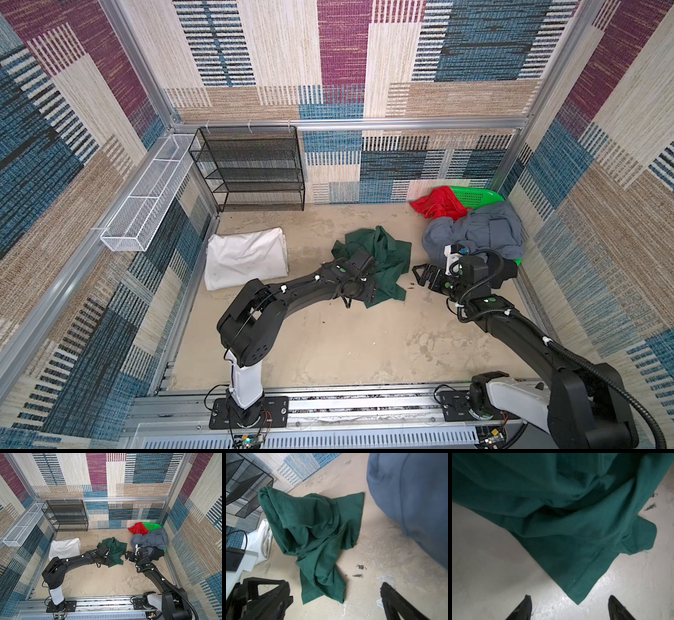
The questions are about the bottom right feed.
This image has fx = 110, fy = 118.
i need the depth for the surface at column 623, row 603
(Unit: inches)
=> 6.1 in
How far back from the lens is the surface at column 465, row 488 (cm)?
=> 10.3 cm
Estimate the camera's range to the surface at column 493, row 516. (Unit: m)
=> 0.122 m
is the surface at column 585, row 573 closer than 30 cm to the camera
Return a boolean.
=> true
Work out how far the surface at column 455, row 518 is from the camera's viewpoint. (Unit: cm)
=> 12.4 cm
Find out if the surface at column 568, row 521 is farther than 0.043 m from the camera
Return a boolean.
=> true
